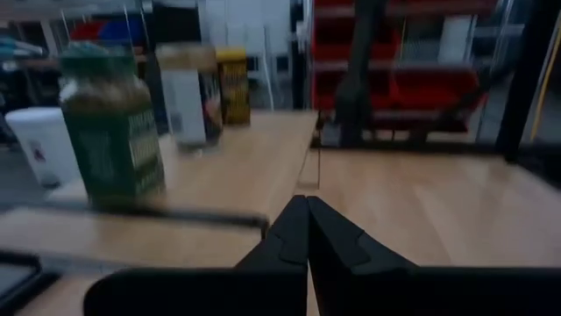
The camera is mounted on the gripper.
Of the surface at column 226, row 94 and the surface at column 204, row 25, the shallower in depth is the surface at column 226, row 94.
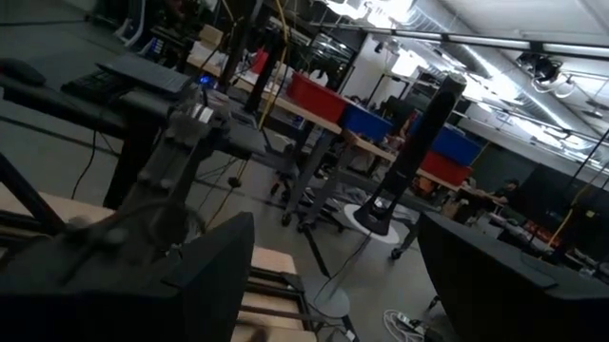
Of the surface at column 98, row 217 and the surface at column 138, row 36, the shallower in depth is the surface at column 98, row 217.
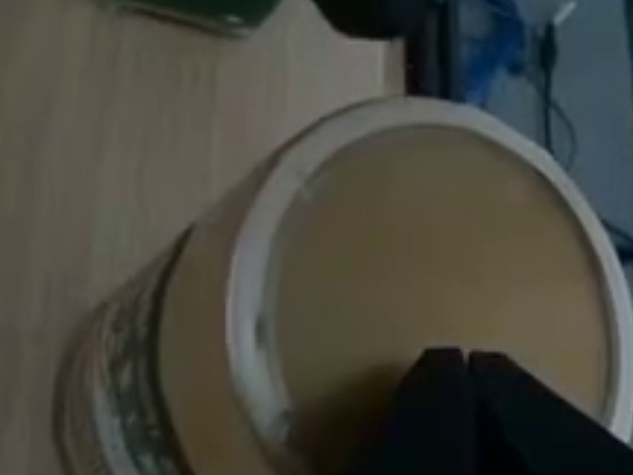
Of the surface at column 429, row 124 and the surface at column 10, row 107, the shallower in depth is the surface at column 429, row 124.
